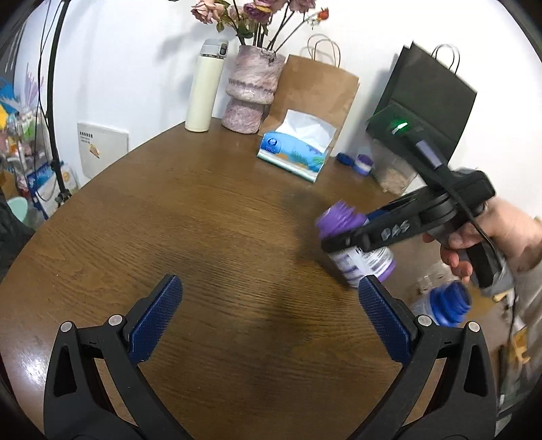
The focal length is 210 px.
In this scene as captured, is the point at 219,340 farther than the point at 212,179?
No

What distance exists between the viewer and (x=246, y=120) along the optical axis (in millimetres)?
504

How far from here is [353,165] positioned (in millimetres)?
600

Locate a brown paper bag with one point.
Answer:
[315,91]

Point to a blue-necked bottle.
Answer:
[447,305]

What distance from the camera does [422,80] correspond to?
1.096ft

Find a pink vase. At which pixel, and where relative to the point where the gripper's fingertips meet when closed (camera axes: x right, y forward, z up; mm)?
[251, 91], offset (-44, 309, 333)

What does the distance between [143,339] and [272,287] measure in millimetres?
159

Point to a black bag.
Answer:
(430,98)

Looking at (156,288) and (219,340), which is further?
(219,340)

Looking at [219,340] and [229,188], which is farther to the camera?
[229,188]

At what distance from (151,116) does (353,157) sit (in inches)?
28.75

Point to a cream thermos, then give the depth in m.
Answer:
(203,91), 0.396 m

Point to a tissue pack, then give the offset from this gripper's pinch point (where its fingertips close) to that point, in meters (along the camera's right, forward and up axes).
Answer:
(295, 152), offset (0.051, 0.265, 0.158)

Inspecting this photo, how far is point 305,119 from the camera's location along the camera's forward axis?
417 mm

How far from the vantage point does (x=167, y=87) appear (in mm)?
549

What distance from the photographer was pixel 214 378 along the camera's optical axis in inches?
4.79

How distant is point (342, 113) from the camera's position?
0.47 meters

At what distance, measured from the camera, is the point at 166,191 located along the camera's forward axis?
268mm

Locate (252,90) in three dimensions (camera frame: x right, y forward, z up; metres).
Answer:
(-0.040, 0.439, 0.302)

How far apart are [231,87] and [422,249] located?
1.949 feet

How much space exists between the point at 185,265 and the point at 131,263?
57 millimetres

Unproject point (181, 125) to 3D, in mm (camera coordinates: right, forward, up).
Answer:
(-225, 466, 232)
